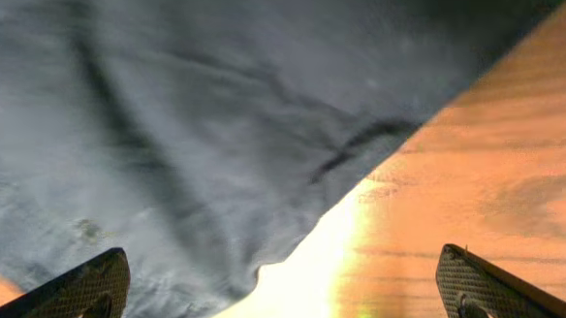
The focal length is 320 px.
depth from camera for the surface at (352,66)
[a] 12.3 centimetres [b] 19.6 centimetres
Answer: [a]
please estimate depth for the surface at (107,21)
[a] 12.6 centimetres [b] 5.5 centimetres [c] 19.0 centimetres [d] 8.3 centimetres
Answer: [a]
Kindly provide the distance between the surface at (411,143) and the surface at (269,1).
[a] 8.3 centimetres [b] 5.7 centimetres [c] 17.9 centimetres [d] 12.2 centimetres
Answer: [a]
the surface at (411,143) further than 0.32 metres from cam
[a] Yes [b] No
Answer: [b]
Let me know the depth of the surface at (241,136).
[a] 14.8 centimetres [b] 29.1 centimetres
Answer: [a]
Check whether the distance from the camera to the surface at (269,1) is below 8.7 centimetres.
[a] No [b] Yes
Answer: [a]
